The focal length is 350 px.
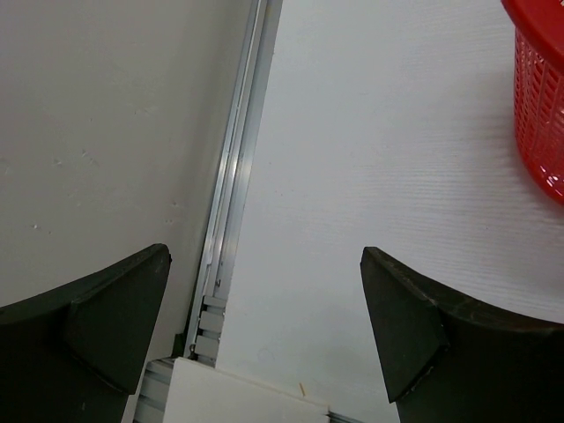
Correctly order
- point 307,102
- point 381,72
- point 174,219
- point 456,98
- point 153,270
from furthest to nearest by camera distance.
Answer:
point 174,219, point 307,102, point 381,72, point 456,98, point 153,270

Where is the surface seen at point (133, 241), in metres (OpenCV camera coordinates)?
(-0.160, 0.030, 0.388)

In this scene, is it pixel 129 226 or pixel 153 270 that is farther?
pixel 129 226

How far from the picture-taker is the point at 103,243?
0.354 meters

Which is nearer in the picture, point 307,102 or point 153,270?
point 153,270

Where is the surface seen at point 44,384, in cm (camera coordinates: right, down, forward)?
(-4.8, 3.5, 7.1)

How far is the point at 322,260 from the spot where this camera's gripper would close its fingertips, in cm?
22.2

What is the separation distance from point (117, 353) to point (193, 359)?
34.6 centimetres

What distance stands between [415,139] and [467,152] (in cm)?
4.9

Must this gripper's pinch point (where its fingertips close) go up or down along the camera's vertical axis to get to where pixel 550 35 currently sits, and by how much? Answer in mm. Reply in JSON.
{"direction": "up", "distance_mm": 77}

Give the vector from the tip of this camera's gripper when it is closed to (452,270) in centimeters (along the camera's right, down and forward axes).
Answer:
(16.3, 3.2, 15.6)

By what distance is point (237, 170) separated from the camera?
1.528 feet

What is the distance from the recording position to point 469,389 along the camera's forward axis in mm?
68

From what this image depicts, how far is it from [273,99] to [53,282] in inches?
12.38

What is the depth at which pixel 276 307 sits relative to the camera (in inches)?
14.74

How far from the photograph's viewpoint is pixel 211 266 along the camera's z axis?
0.453 meters

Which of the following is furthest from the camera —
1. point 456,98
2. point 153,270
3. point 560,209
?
point 456,98

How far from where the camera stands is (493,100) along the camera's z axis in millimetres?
320

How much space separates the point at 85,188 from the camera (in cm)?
32.9

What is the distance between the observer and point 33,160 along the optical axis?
0.285 meters

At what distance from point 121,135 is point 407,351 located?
35.1cm

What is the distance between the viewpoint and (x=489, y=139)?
315 mm

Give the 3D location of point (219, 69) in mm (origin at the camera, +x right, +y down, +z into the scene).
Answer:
(-79, -208, 493)

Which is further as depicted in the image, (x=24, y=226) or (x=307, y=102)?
(x=307, y=102)

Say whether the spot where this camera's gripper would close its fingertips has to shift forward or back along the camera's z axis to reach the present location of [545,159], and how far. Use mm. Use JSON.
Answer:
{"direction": "forward", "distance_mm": 94}

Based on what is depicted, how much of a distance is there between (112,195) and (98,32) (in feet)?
0.512

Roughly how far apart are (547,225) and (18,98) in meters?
0.439
